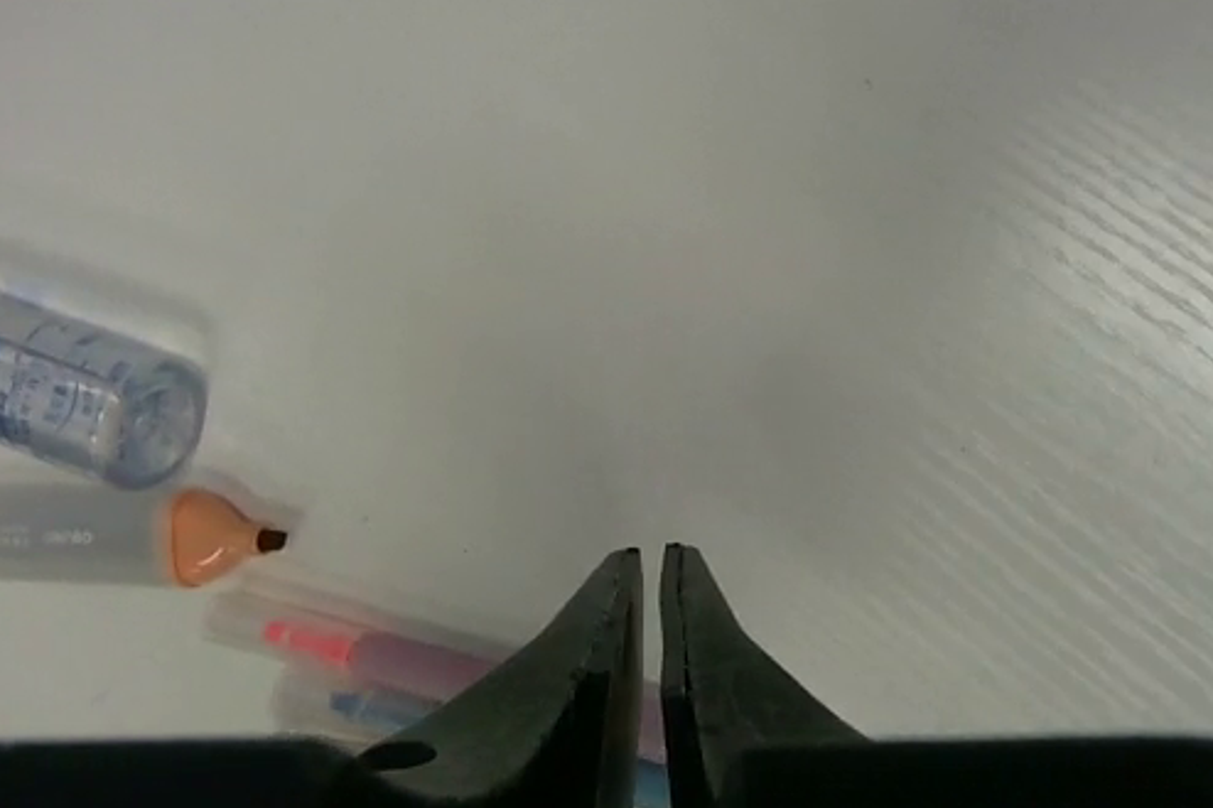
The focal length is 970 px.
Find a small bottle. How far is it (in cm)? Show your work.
Position in the image: (89, 399)
Edge pixels: (14, 446), (62, 314)
Span in pixels = sqrt((62 - 14)^2 + (446 - 314)^2) = 140 px
Real span: about 3.2 cm
Distance = focal length * real span / span in pixels = 970 * 3.2 / 140 = 22.2 cm
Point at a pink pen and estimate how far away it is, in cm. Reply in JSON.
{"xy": [423, 669], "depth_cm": 21.6}
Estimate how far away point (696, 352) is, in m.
0.199
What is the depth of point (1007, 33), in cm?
17.8
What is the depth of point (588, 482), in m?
0.208
